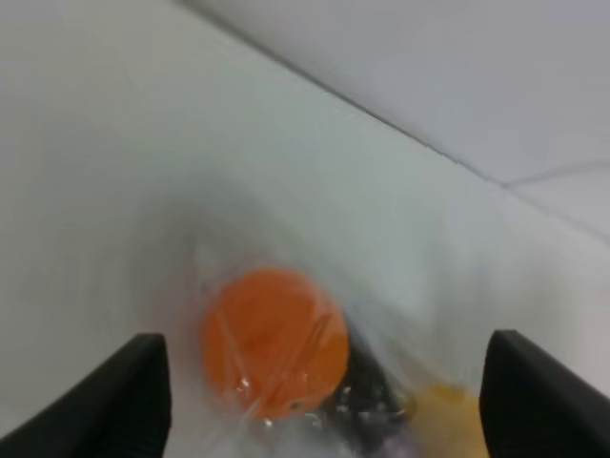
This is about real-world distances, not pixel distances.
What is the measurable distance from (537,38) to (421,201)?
15.8 centimetres

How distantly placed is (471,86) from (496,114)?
0.051 m

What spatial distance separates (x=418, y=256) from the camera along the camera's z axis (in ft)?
1.639

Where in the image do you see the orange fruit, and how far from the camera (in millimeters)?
(275,340), 336 millimeters

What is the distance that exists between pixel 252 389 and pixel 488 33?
287 mm

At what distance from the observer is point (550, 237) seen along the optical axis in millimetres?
695

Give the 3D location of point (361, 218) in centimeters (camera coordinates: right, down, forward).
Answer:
(4.4, -0.5, 44.7)

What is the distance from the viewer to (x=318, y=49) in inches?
17.06

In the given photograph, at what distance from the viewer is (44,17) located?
28.2 centimetres

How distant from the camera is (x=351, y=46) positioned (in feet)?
1.411

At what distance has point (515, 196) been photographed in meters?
0.634

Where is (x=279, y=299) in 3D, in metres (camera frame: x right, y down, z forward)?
(-0.015, 0.044, 0.346)

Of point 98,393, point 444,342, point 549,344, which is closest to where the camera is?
point 98,393

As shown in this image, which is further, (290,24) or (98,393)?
(290,24)

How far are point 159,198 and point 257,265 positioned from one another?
8.2cm

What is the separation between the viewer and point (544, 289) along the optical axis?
674mm

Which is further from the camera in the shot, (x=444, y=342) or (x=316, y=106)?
(x=444, y=342)

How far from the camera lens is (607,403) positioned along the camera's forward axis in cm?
8.8
